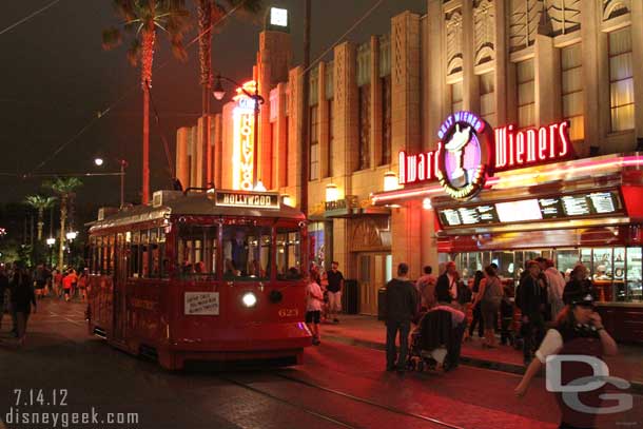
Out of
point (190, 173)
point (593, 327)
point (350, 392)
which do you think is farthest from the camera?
point (190, 173)

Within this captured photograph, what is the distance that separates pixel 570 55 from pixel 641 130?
10.3 ft

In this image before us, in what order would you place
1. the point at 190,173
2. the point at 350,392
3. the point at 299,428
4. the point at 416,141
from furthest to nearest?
the point at 190,173 → the point at 416,141 → the point at 350,392 → the point at 299,428

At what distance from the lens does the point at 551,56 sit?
19.1m

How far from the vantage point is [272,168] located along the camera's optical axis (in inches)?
1296

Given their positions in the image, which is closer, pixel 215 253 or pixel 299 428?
pixel 299 428

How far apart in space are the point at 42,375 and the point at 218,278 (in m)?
3.31

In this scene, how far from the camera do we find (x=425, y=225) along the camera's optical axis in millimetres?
23641

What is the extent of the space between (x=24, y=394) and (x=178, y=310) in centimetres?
274

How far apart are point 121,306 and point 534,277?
27.0 feet

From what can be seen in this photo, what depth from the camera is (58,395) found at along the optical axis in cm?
1055

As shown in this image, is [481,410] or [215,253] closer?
[481,410]

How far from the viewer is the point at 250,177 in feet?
103

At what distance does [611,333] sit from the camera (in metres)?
16.7

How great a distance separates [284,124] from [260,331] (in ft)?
64.7

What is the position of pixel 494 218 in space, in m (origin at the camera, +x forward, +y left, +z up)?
(20.17, -4.60, -0.11)

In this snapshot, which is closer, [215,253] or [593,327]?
[593,327]

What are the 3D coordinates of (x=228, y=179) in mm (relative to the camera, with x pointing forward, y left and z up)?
(34719, 4255, 1587)

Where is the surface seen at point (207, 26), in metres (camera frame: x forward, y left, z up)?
(29.72, 4.47, 7.33)

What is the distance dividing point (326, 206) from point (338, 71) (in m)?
4.91

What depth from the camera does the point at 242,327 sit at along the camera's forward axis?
12602 mm

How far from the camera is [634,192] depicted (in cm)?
1639

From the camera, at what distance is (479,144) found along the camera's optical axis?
19.5 m
